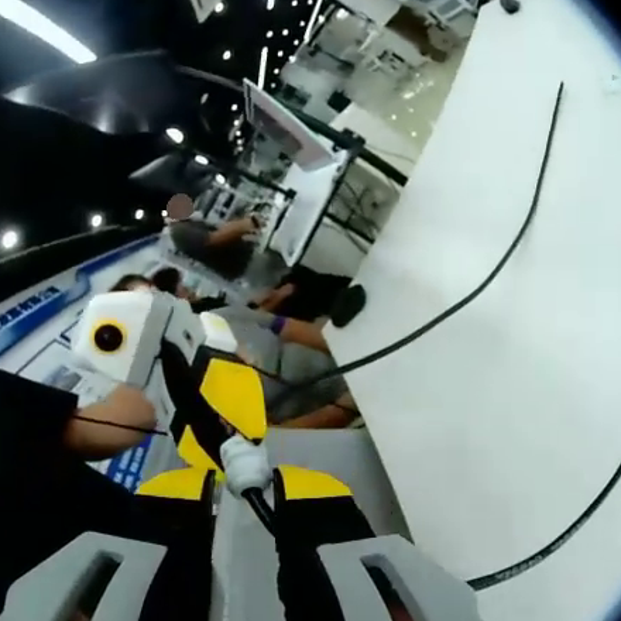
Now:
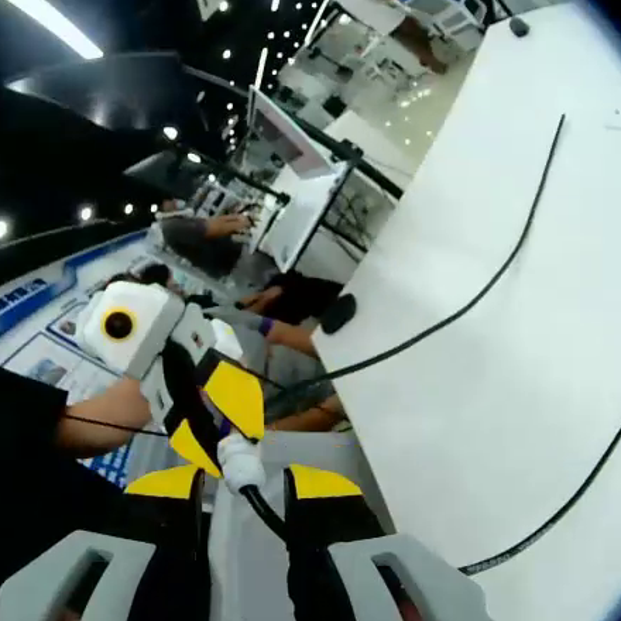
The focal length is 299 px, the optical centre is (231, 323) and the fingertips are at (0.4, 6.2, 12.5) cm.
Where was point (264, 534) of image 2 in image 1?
[265, 537]
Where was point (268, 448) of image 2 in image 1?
[276, 448]
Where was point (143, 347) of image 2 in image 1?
[138, 356]
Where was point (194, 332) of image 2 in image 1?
[184, 330]
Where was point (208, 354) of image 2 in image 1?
[199, 352]
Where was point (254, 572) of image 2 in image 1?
[257, 576]
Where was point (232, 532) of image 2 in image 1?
[234, 536]
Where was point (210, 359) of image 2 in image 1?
[203, 356]
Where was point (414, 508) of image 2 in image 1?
[428, 508]
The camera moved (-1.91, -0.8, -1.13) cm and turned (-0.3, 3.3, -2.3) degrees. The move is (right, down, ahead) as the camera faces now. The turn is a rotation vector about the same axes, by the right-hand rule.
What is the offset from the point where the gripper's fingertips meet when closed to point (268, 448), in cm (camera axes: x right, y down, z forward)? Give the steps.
In image 1: (276, 448)
Lens distortion: small
Without the rotation = (276, 448) rotated by (0.3, -3.3, 2.3) degrees = (253, 447)
Shift in x = 253 - 268 = -15 px
Pixels from centre = 253 - 231 = 22 px
Depth = (focal length · move right - pixels from centre · move ahead) / shift = (299 · (-1.91) - 22 · (-1.13)) / (-15) = (-571.09 - (-24.86)) / (-15) = -546.23 / (-15) = 36.4 cm
Right of the camera ≈ 4.9 cm
Down from the camera ≈ 16.2 cm
Offset = (right, down, depth) - fingertips = (4.9, 16.2, 36.4) - (0.4, 6.2, 12.5) = (4.5, 10.0, 23.9) cm
Between the fingers? no
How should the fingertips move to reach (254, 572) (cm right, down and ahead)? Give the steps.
In image 1: (257, 576)
Lens distortion: too large to triangulate
Depth by eye ≈ 23.4 cm
Right of the camera ≈ 2.4 cm
Down from the camera ≈ 26.3 cm
Offset = (right, down, depth) - fingertips = (2.4, 26.3, 23.4) - (0.4, 6.2, 12.5) = (2.0, 20.1, 10.9) cm
Between the fingers? no
